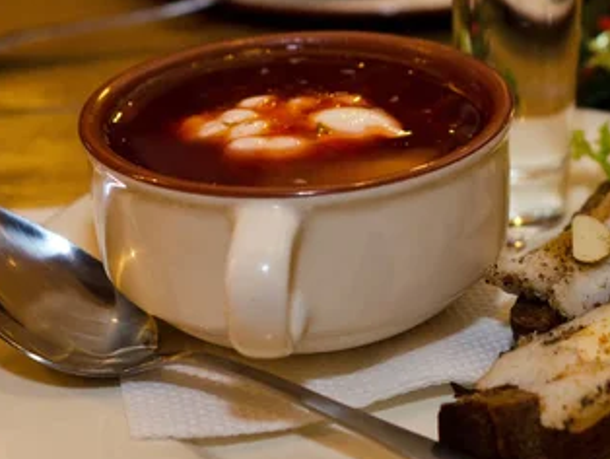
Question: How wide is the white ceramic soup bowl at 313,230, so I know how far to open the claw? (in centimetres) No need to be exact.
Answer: roughly 11cm

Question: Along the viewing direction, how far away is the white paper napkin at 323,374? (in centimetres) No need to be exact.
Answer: roughly 56cm

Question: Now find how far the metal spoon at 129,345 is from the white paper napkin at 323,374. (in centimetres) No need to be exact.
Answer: roughly 6cm

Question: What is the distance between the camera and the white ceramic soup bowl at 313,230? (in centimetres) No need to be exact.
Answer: roughly 53cm

